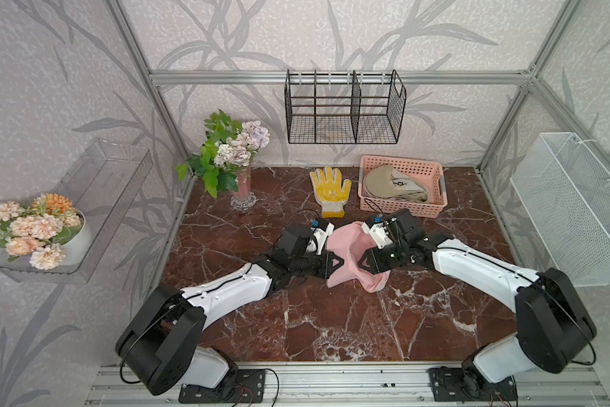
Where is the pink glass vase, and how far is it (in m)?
(243, 200), 1.086 m
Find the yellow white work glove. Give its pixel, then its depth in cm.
(329, 192), 113.9 cm
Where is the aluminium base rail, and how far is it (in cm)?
(395, 384), 76.1 cm
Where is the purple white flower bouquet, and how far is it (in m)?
(230, 146), 0.852 m
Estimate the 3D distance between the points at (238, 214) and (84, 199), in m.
0.447
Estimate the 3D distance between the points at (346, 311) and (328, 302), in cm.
5.7
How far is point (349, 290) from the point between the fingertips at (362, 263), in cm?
10.3
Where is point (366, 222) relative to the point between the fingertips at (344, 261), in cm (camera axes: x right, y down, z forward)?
5.9, -10.7, -0.9
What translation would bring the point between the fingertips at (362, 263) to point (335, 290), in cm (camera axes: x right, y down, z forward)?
-7.4, 8.8, 4.4
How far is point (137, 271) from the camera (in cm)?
93.7
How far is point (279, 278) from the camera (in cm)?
64.0
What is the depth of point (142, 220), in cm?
96.6
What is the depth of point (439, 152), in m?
1.234
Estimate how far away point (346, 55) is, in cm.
93.6
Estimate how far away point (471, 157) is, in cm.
124.9
